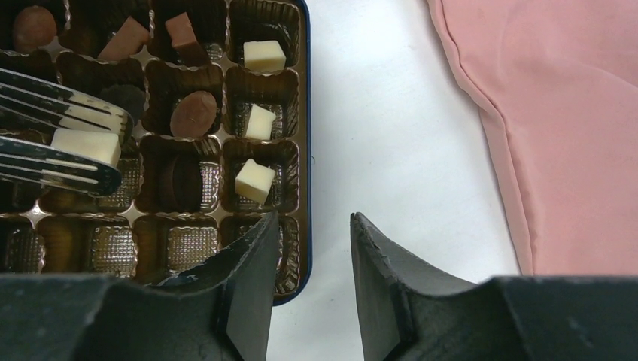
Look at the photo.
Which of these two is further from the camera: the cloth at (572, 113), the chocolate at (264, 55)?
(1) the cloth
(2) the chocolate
(1)
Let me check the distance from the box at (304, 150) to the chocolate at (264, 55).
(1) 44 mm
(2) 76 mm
(2)
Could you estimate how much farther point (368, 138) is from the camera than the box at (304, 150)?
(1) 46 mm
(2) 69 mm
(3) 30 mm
(2)
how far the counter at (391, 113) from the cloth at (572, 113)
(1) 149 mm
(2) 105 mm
(1)
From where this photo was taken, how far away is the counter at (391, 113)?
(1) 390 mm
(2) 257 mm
(2)
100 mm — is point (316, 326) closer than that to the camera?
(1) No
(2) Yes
(1)
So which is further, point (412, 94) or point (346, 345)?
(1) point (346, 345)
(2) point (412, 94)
(2)
